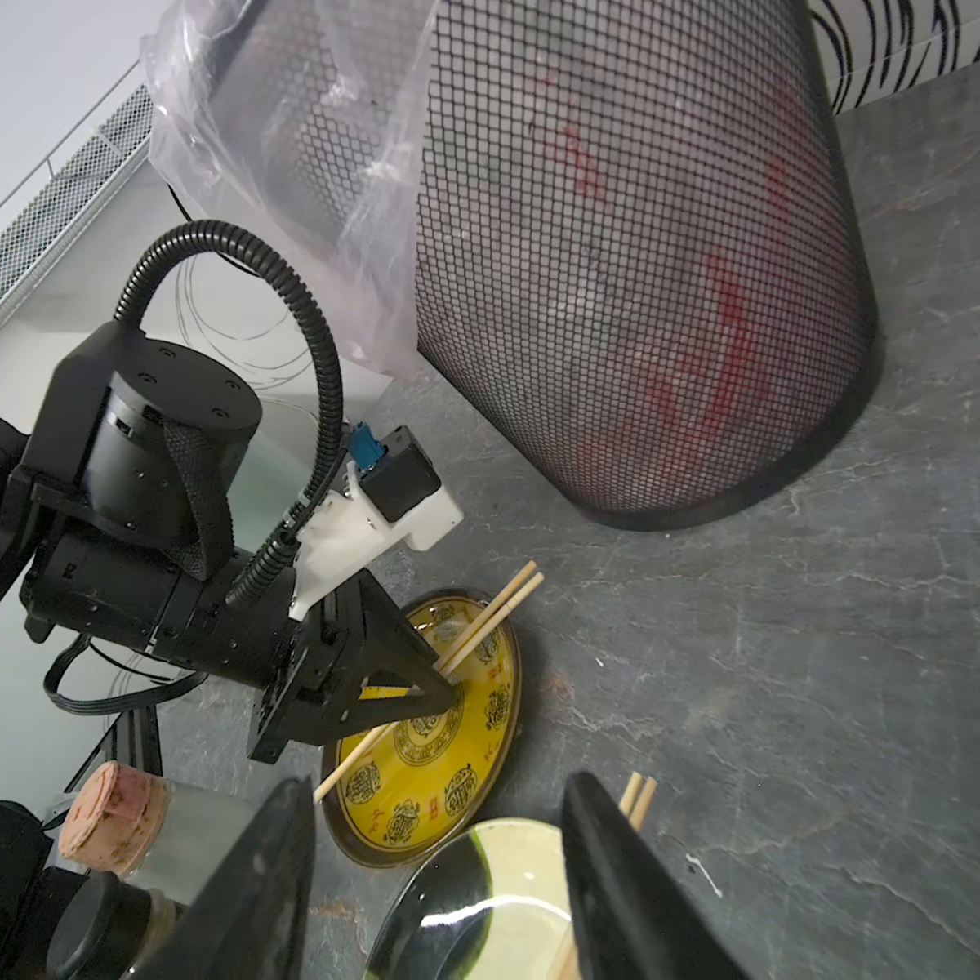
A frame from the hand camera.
Prompt: For a straight-on approach to the packaging @ (x=290, y=86), what lateral and vertical repositioning does the gripper need first (centimeters)?
Response: Left by 4.3 centimeters; up by 11.3 centimeters.

Prompt: Give the horizontal offset in the image from the fingertips to the stick @ (x=486, y=627). Answer in centimeters.
Response: Right by 2.6 centimeters.

Prompt: Is the tool tip left of the yellow patterned dish @ (x=415, y=787)? Yes or no?
Response: No.

Prompt: How far to go forward till I'm level with the yellow patterned dish @ (x=415, y=787) (centimeters)?
Response: 13.6 centimeters.

